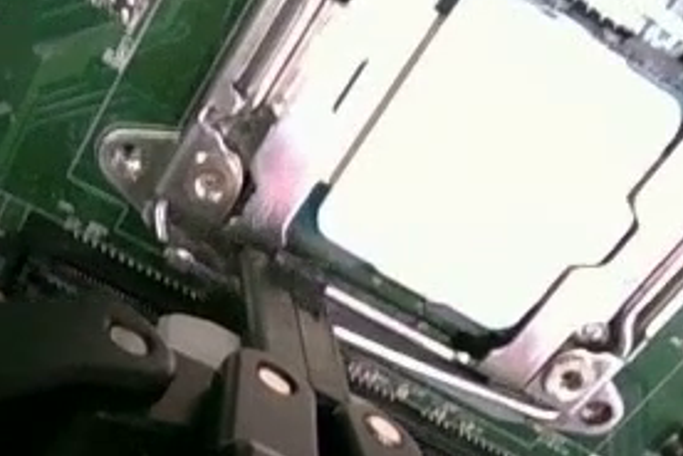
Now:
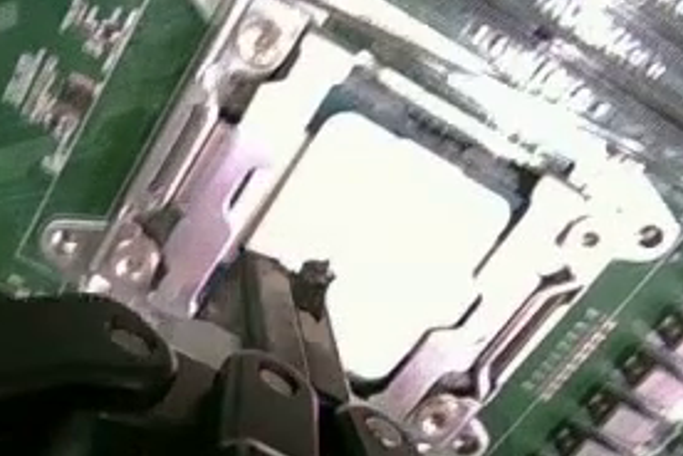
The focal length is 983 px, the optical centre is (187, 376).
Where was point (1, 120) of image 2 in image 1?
[54, 1]
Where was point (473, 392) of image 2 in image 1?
[614, 347]
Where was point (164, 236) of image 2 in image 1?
[252, 147]
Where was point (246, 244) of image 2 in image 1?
[349, 158]
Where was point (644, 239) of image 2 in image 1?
out of view
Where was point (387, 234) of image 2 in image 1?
[528, 144]
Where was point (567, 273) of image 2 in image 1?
out of view
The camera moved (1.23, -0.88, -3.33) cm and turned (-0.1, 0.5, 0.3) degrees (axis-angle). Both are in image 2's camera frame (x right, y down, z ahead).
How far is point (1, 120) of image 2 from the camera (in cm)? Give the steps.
In image 1: (54, 1)
Lens distortion: small
Corrected for the turn = (54, 1) rotated by (0.1, -0.5, -0.3) degrees = (43, -1)
Shift in y = -1 − 120 = -121 px
Pixels from centre = -1 − 376 = -377 px
Depth = (focal length × move down − pixels from centre × move ahead) ÷ shift = (983 × (-0.88) − (-377) × (-3.33)) ÷ (-121) = (-865.04 − 1255.41) ÷ (-121) = -2120.45 ÷ (-121) = 17.5 cm
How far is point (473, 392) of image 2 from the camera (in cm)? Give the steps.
In image 1: (614, 347)
Lens distortion: small
Corrected for the turn = (614, 347) rotated by (0.1, -0.5, -0.3) degrees = (604, 343)
Shift in x = 604 − 473 = 131 px
Pixels from centre = 604 − 187 = 417 px
Depth = (focal length × move right − pixels from centre × move ahead) ÷ shift = (983 × 1.23 − 417 × (-3.33)) ÷ 131 = (1209.09 − (-1388.61)) ÷ 131 = 2597.7 ÷ 131 = 19.8 cm
